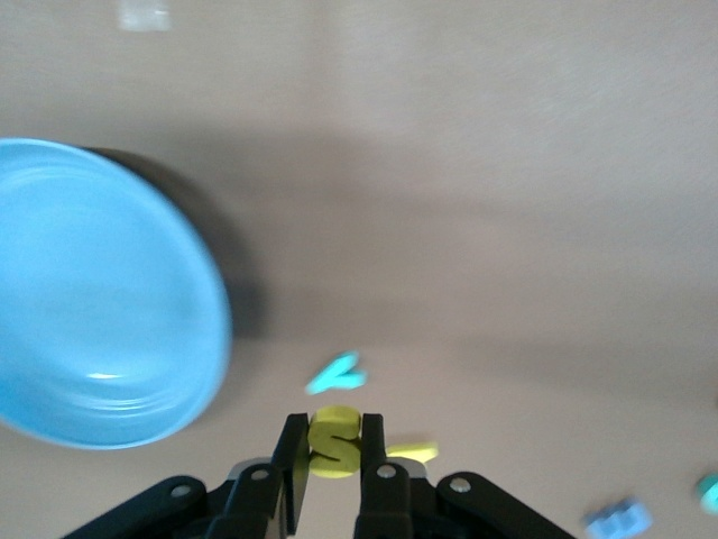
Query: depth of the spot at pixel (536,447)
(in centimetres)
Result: 29.5 cm
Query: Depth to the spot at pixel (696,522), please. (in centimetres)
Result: 30.5 cm
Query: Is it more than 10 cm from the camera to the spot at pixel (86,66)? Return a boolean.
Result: true
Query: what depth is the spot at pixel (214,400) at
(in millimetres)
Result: 301 mm
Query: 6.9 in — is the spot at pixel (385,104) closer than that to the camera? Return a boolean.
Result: false
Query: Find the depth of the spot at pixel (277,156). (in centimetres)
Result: 24.3 cm
